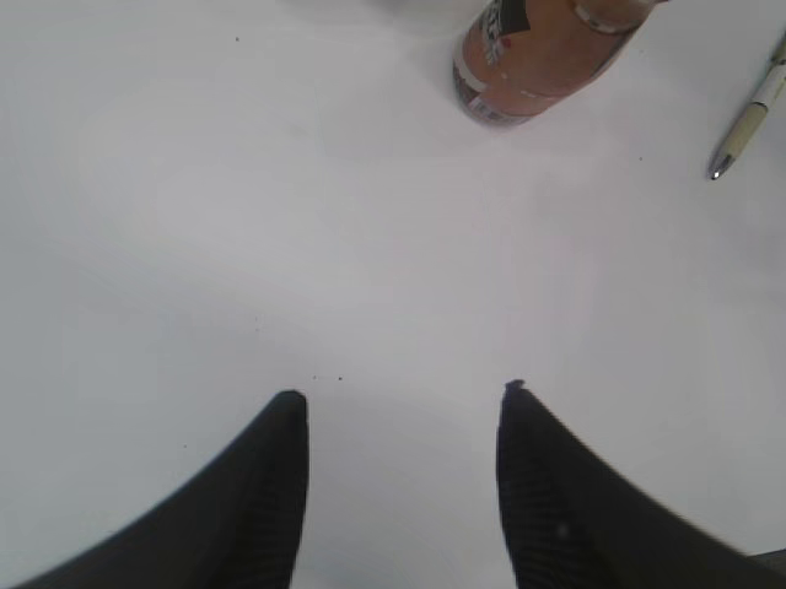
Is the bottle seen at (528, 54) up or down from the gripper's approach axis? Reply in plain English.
To aim directly at the bottle seen at (528, 54), the end effector must shift, in its own frame, up.

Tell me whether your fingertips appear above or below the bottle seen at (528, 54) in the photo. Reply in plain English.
In the photo, the fingertips are below the bottle seen at (528, 54).

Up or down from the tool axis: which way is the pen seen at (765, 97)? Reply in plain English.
For pointing at the pen seen at (765, 97), the required vertical shift in the gripper's frame is up.

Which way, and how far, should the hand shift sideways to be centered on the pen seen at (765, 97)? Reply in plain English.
Compared with the fingertips, the pen seen at (765, 97) sits off to the side by 218 millimetres to the right.

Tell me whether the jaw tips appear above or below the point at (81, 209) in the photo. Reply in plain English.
In the photo, the jaw tips are below the point at (81, 209).

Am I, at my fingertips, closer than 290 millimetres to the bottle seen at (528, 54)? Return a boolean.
true

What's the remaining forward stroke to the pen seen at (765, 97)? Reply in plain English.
The remaining forward travel before the fingers are even with the pen seen at (765, 97) is 278 millimetres.

